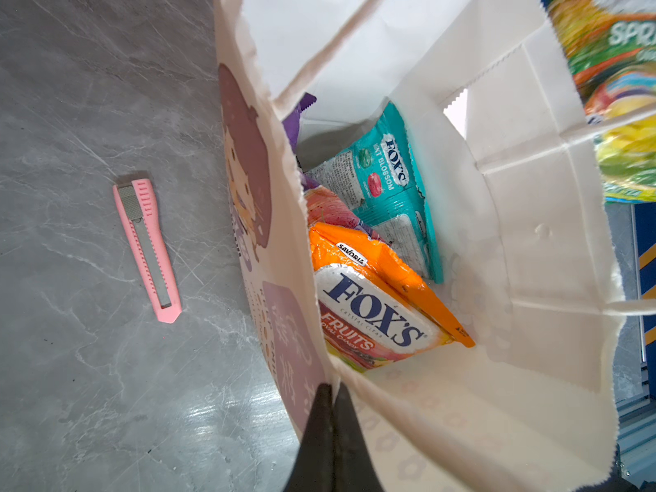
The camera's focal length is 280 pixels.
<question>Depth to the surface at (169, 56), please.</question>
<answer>about 0.31 m</answer>
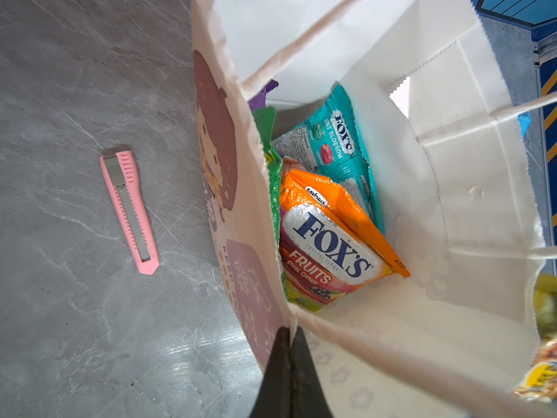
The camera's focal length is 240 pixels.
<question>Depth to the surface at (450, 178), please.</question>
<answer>about 0.15 m</answer>
